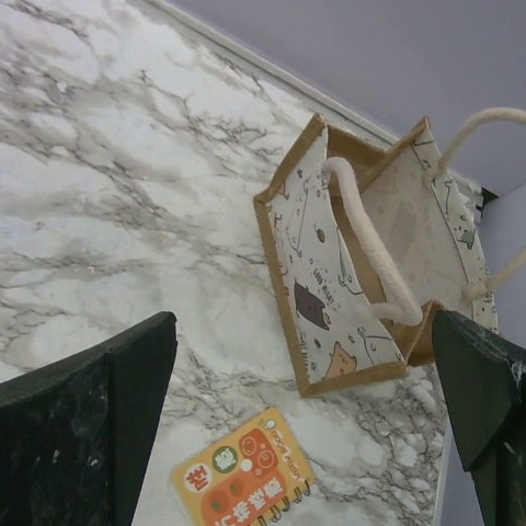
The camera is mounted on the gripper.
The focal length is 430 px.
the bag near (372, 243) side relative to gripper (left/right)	Right
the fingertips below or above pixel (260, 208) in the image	Below
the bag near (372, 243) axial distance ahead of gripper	72 millimeters
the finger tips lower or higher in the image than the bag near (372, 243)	Lower
